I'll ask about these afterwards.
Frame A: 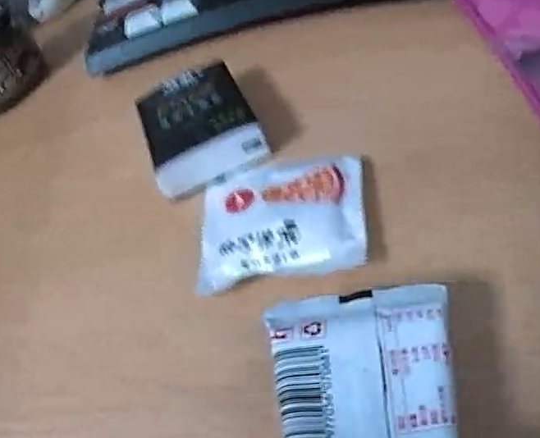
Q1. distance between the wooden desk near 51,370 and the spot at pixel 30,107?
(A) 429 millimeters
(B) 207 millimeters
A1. (B) 207 millimeters

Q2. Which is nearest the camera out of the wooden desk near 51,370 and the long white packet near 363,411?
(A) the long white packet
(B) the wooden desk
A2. (A) the long white packet

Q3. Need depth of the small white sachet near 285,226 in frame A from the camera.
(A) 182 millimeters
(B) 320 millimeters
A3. (A) 182 millimeters

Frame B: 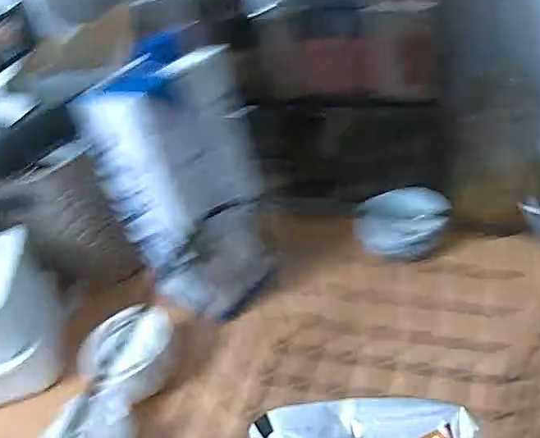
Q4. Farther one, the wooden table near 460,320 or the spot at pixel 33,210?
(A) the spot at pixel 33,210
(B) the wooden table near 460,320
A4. (A) the spot at pixel 33,210

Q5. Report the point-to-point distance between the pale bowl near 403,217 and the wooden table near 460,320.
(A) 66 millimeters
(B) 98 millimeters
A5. (B) 98 millimeters

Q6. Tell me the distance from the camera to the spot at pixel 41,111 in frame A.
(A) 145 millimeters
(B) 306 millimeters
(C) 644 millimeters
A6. (B) 306 millimeters

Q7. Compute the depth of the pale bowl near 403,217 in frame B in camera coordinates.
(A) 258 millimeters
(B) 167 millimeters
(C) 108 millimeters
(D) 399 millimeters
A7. (D) 399 millimeters

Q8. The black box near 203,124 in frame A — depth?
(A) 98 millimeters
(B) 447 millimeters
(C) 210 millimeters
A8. (C) 210 millimeters

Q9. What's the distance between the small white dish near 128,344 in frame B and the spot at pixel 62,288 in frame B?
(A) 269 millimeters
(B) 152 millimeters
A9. (B) 152 millimeters

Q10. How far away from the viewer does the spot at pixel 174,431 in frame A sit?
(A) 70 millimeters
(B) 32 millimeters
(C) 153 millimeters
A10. (C) 153 millimeters

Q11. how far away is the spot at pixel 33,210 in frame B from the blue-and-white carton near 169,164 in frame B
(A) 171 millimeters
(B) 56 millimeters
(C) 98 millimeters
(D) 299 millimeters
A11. (A) 171 millimeters

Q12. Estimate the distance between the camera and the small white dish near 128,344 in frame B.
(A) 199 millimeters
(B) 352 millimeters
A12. (B) 352 millimeters

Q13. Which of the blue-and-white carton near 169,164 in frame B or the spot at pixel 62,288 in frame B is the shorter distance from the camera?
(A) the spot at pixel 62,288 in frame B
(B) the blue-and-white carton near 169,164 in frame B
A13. (B) the blue-and-white carton near 169,164 in frame B

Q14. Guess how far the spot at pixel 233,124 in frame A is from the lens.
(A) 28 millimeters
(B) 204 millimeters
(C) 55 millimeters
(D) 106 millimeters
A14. (B) 204 millimeters

